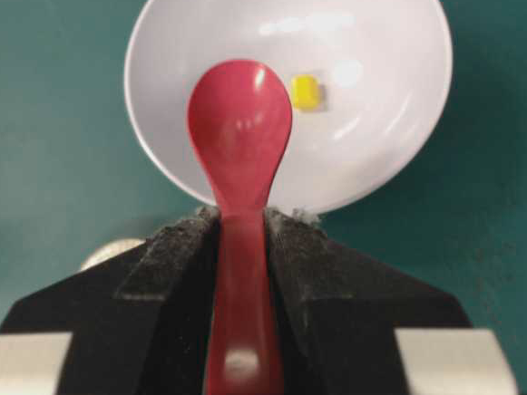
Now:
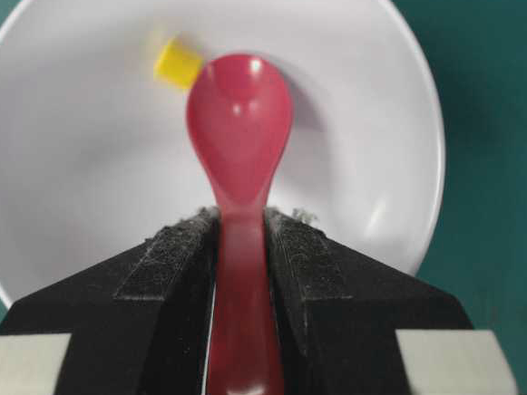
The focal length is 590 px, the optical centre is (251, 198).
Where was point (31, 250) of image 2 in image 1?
[165, 144]
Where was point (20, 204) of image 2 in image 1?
[156, 116]
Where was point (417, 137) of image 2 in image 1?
[432, 42]
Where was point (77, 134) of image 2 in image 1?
[190, 81]
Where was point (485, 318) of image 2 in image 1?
[507, 204]
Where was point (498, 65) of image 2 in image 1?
[494, 26]
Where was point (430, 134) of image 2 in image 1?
[440, 35]
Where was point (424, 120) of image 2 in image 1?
[435, 29]
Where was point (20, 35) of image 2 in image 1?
[158, 4]
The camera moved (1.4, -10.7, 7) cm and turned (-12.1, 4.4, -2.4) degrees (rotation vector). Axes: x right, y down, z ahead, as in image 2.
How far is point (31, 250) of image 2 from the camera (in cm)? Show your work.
Same point in image 1: (165, 144)
Lens distortion: small
Without the rotation = (165, 144) rotated by (12.1, -4.4, 2.4) degrees = (118, 7)
Parallax in y = 7 - 250 = -243 px
Pixels from centre = 7 - 198 = -191 px
Depth = (focal length · move down - pixels from centre · move ahead) / parallax = (590 · (-10.7) - (-191) · 7) / (-243) = (-6313 - (-1337)) / (-243) = -4976 / (-243) = 20.5 cm
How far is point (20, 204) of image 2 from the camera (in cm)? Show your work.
Same point in image 1: (156, 116)
Lens distortion: small
Without the rotation = (156, 116) rotated by (12.1, -4.4, 2.4) degrees = (109, -25)
Parallax in y = -25 - 204 = -229 px
Pixels from centre = -25 - 198 = -223 px
Depth = (focal length · move down - pixels from centre · move ahead) / parallax = (590 · (-10.7) - (-223) · 7) / (-229) = (-6313 - (-1561)) / (-229) = -4752 / (-229) = 20.8 cm
